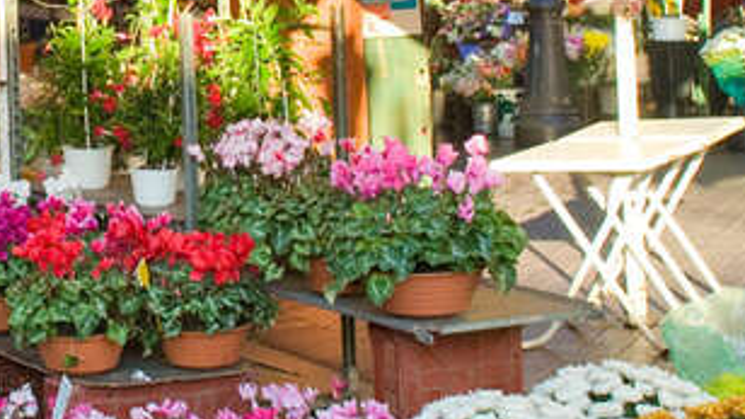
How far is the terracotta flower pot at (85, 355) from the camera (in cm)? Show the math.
Edges: (39, 358), (123, 354)
Real span ~ 23.2 cm
Span in pixels = sqrt((123 - 39)**2 + (358 - 354)**2) = 84 px
Focal length ~ 1850 px
Depth = focal length * real span / span in pixels = 1850 * 23.2 / 84 = 511.0 cm
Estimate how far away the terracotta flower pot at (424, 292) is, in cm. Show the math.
Edges: (389, 295), (475, 294)
Real span ~ 24.3 cm
Span in pixels = sqrt((475 - 389)**2 + (295 - 294)**2) = 86 px
Depth = focal length * real span / span in pixels = 1850 * 24.3 / 86 = 522.7 cm
